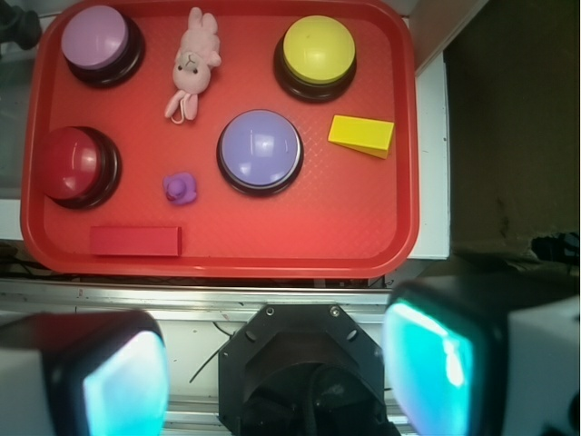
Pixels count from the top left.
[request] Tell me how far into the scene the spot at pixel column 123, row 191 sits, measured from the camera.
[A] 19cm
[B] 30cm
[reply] B
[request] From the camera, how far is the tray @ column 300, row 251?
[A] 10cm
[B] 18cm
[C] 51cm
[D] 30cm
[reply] D
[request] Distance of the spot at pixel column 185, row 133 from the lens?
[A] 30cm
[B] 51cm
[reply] A
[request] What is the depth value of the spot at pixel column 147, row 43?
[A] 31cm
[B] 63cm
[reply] A
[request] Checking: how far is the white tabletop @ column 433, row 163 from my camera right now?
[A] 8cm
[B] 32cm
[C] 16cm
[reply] B
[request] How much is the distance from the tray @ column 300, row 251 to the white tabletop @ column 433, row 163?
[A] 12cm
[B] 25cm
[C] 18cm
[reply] C
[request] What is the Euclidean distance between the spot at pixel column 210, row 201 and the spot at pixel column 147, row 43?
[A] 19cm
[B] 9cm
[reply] A
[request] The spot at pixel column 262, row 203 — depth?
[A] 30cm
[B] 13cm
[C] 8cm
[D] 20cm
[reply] A
